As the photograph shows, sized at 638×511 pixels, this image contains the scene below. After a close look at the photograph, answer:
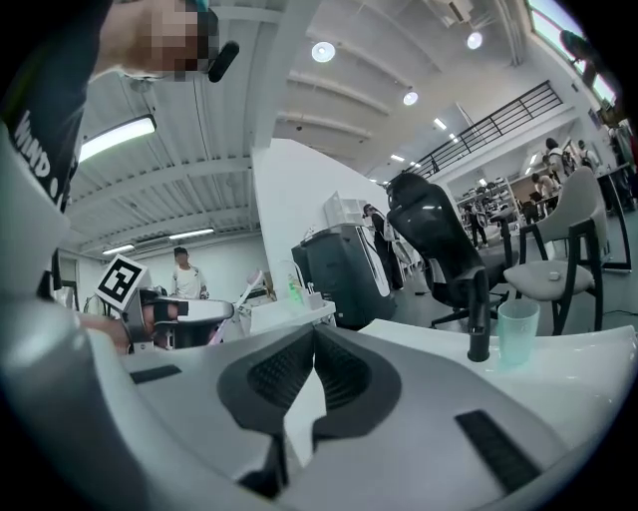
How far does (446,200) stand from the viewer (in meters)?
0.52

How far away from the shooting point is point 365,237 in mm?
1467

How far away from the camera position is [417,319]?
3.805ft

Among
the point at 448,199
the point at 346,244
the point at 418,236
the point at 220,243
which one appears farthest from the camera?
the point at 220,243

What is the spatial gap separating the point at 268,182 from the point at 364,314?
5.624ft

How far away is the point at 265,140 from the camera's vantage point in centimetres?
155.5

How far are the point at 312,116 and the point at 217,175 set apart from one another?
463.4 centimetres

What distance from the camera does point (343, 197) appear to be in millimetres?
3152

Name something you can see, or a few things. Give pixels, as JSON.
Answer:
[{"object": "faucet", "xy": [479, 317]}, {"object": "counter", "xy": [577, 369]}]

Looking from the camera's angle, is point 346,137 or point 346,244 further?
point 346,137

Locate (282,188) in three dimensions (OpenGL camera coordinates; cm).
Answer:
(-42.0, 76.8, -170.5)

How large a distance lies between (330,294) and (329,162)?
10.687ft

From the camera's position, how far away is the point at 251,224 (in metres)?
4.07

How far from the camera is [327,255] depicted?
53.50 inches

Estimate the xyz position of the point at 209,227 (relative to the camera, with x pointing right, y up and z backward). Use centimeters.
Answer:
(-299.2, 69.8, -364.6)

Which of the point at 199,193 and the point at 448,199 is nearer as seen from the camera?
the point at 448,199

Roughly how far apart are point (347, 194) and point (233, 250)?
3.62m

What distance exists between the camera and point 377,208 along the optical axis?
353.0 centimetres
